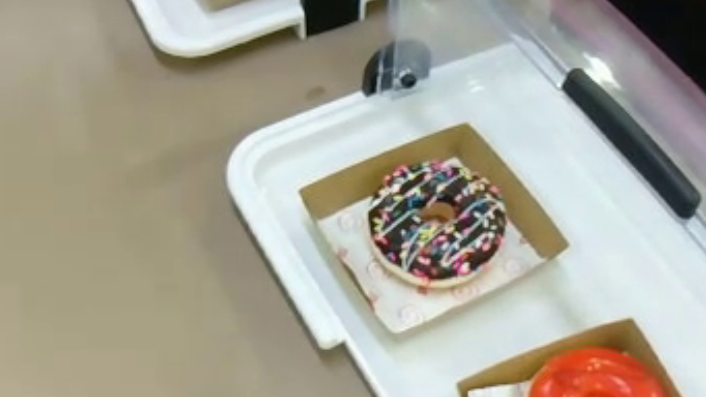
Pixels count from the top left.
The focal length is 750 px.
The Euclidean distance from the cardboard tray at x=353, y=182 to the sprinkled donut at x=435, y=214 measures 2.6 inches.
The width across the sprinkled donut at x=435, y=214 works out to 3.6 inches.
